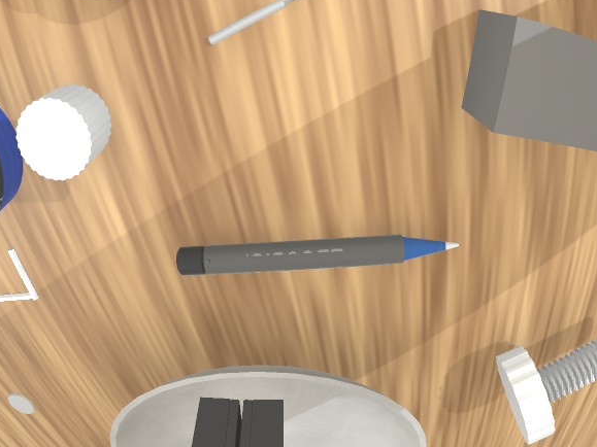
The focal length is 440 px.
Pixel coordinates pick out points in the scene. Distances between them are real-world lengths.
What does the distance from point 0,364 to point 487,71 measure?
26.9 centimetres

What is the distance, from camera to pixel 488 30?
0.388 ft

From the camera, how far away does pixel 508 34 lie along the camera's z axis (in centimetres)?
10.6

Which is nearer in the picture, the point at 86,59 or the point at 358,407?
the point at 86,59

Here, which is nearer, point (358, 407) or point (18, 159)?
point (18, 159)

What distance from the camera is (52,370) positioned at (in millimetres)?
202

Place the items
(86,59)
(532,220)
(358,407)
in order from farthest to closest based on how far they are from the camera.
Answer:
(358,407), (532,220), (86,59)

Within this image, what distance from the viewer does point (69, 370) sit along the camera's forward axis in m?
0.201

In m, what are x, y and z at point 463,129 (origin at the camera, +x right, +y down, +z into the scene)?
(0.057, -0.033, 0.144)

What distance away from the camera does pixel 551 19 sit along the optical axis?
0.406ft

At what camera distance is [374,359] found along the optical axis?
0.653 feet

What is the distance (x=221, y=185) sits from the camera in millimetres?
153

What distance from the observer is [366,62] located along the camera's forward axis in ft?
0.435

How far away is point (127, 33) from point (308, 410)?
0.615 ft

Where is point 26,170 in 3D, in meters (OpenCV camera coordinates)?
(-0.103, -0.020, 0.146)

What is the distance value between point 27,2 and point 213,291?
131 millimetres

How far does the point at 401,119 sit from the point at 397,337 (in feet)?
0.327
